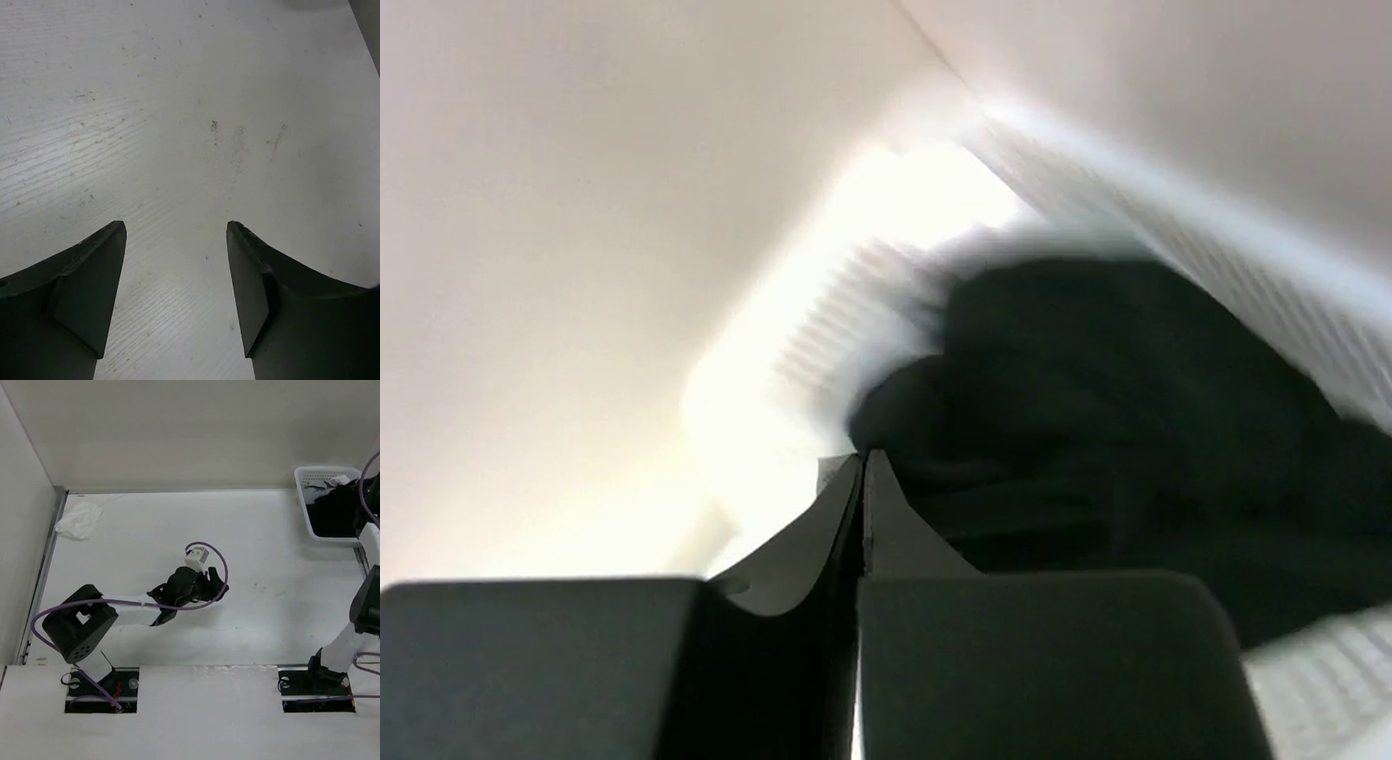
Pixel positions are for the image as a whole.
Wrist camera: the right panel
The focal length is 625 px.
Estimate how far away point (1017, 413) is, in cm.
31.8
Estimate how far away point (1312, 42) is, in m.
0.158
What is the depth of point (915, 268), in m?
0.382
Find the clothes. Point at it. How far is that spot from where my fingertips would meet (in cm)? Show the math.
Where the fingertips would meet: pixel (867, 467), depth ≈ 14.9 cm
Clothes: pixel (1107, 427), depth ≈ 29.5 cm
Ahead = object depth − fingertip depth = 29.5 − 14.9 = 14.6 cm
Right of the fingertips ≈ 10.9 cm
Down from the fingertips ≈ 0.1 cm
Total distance = √(ahead² + right² + down²) = √(14.6² + 10.9² + 0.1²) = 18.2 cm
